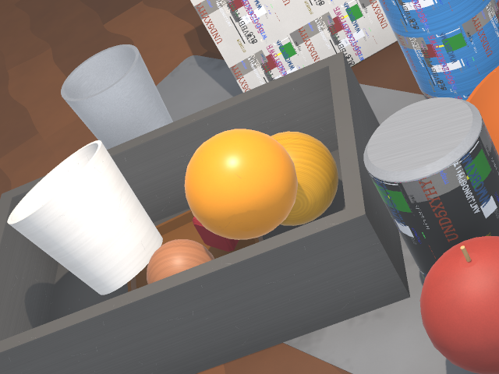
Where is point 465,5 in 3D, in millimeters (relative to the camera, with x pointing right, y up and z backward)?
(154, 129, -852)

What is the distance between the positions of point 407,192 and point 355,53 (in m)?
0.344

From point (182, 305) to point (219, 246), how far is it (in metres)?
0.113

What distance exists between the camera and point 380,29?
3.305 feet

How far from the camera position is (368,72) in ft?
3.281

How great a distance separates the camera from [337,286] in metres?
0.763

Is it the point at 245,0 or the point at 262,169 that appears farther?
the point at 245,0

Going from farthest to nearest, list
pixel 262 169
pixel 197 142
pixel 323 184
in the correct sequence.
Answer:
1. pixel 197 142
2. pixel 323 184
3. pixel 262 169

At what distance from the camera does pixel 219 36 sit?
977 mm

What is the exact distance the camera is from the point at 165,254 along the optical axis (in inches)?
32.09

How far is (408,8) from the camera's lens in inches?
33.69

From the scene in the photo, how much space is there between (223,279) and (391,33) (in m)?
0.343

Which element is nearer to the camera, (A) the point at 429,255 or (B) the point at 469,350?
(B) the point at 469,350

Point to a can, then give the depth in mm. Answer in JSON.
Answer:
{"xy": [436, 175], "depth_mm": 678}

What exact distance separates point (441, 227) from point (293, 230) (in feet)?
0.323

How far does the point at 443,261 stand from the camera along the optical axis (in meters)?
0.672

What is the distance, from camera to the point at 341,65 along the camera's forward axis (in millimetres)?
875

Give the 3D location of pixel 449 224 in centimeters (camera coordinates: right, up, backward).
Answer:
(11.7, -2.2, -69.8)
